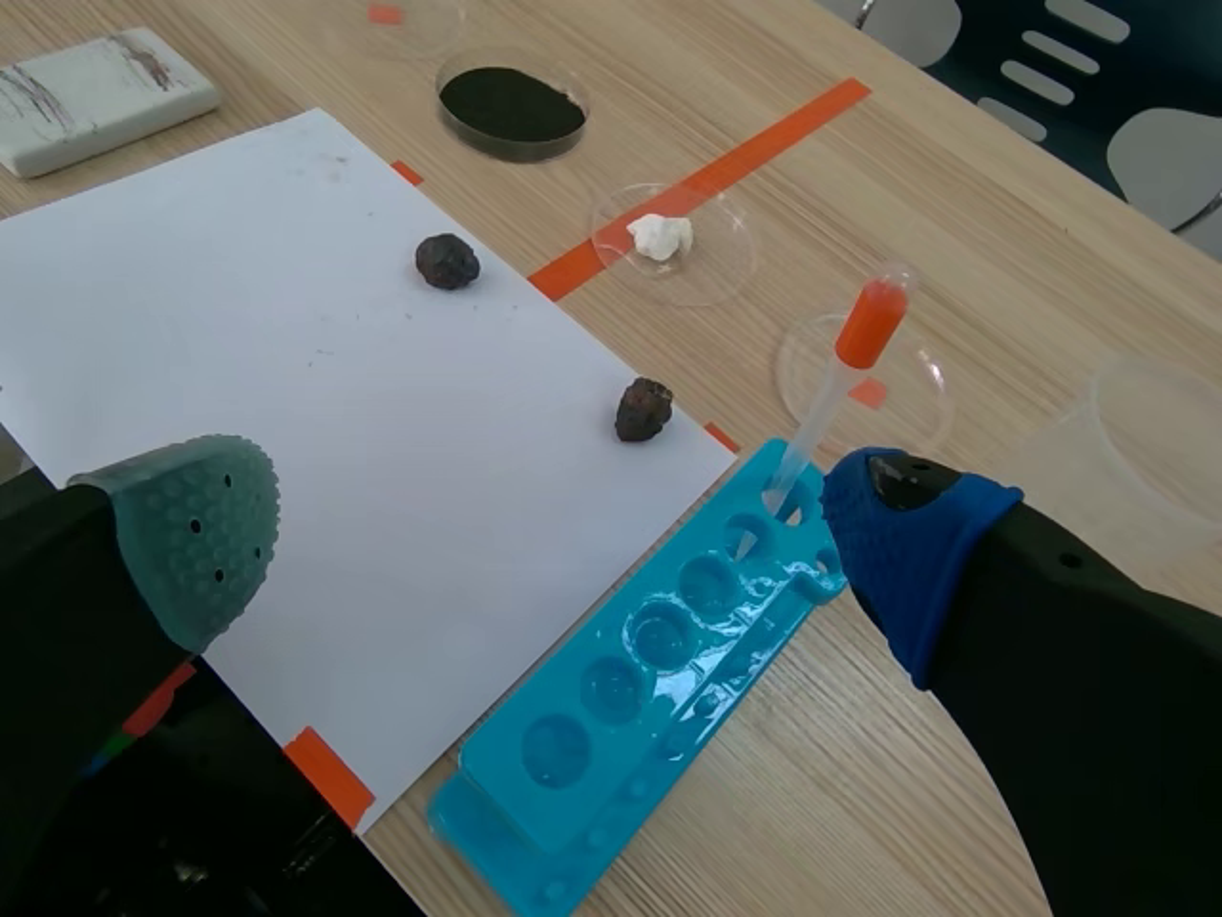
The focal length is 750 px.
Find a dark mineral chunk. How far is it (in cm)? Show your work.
Position in the image: (642, 415)
Endpoints: (643, 379), (643, 440)
Apparent size = 440 - 379 = 61 px
Physical size ~ 2.7 cm
Distance from the camera = focal length * physical size / apparent size = 750 * 2.7 / 61 = 33.2 cm
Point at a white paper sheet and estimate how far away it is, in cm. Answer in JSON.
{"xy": [226, 291], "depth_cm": 32.9}
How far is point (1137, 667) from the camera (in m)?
0.066
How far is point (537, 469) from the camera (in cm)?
31.7
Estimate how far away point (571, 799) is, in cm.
20.9
